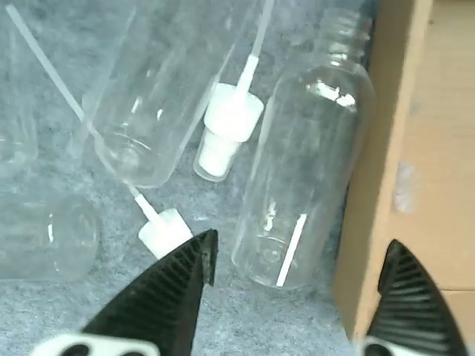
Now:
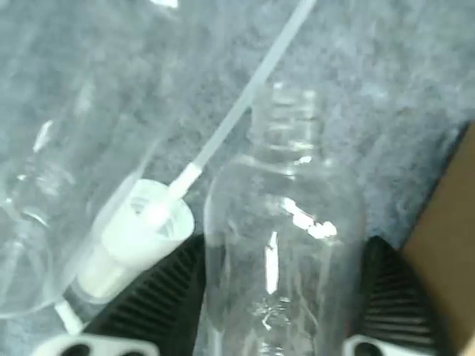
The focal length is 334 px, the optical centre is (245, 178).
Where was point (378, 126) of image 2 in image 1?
[311, 17]
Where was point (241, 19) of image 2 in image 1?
out of view
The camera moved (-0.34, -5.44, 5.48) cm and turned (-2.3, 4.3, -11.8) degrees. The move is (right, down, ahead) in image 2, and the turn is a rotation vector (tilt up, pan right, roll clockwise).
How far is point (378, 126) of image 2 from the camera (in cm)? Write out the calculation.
Same point in image 1: (311, 17)
Lens distortion: small
With the camera's turn undone = (311, 17) rotated by (2.3, -4.3, 11.8) degrees = (319, 17)
Shift in y = 17 - 126 = -109 px
Pixels from centre = 17 - 178 = -161 px
Depth = (focal length · move down - pixels from centre · move ahead) / shift = (334 · (-5.44) - (-161) · 5.48) / (-109) = (-1816.96 - (-882.28)) / (-109) = -934.68 / (-109) = 8.6 cm
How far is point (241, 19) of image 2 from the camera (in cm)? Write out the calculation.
Same point in image 1: out of view, so can't triangulate
Depth ≈ 7.8 cm
